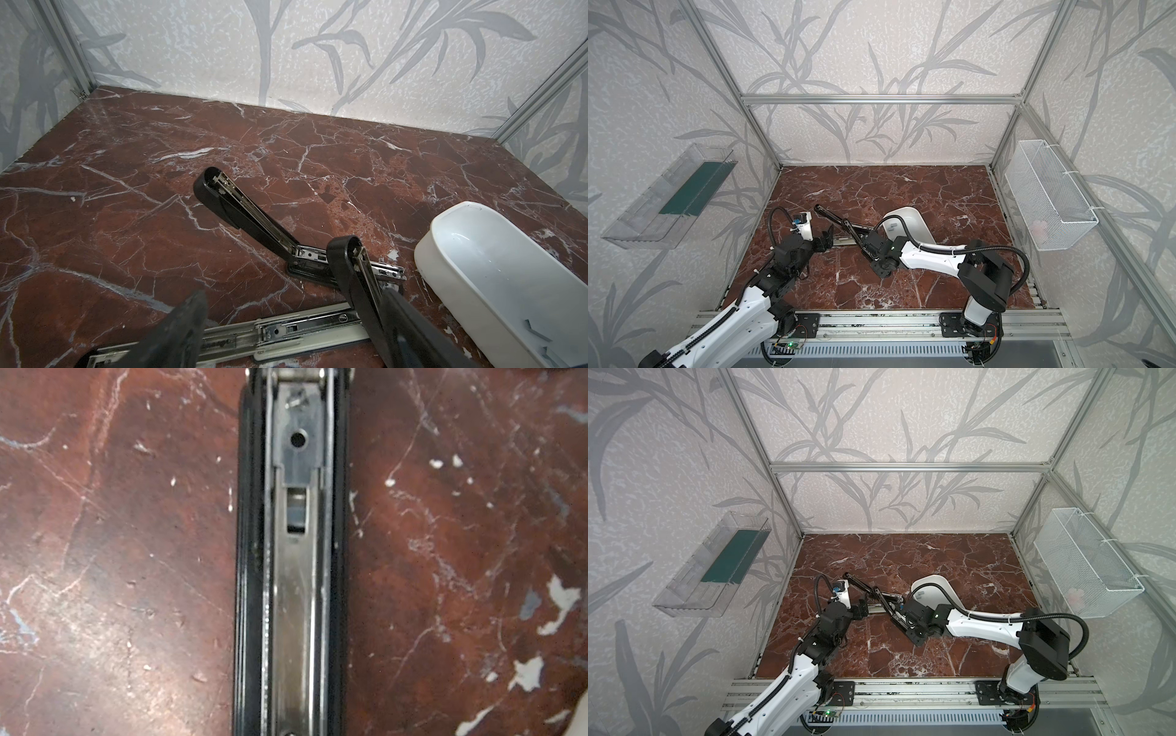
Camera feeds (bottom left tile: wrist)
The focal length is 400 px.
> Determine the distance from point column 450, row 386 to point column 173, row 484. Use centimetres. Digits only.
8.7
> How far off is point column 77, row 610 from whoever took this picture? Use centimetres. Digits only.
12.4
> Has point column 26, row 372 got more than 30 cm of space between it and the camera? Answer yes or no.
no
